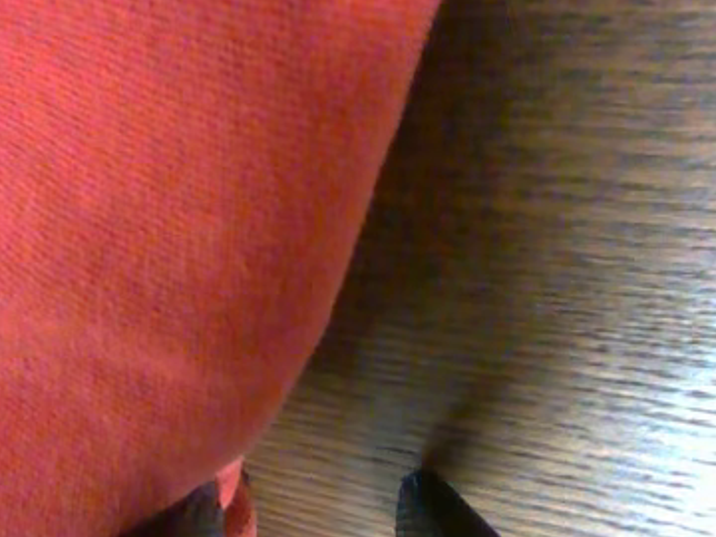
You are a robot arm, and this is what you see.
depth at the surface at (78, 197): 3.1 in
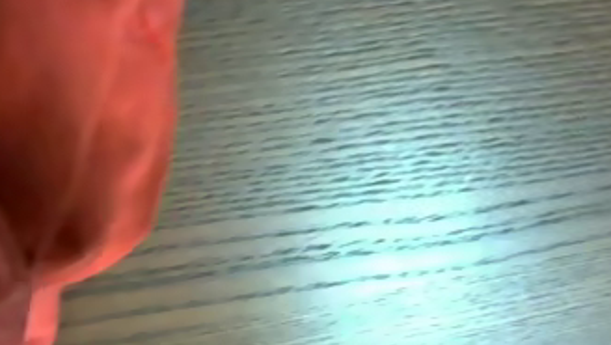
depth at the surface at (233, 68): 5.6 in
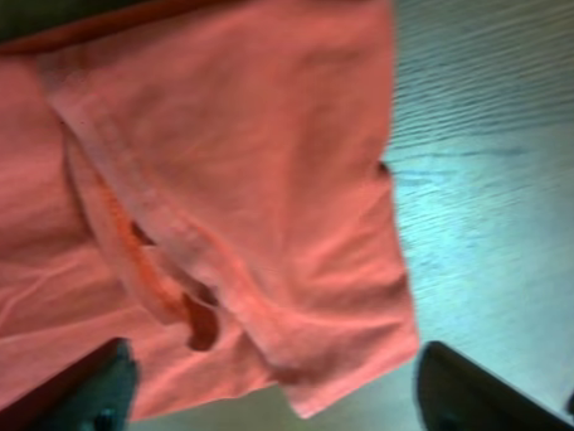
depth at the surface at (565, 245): 10.0 in
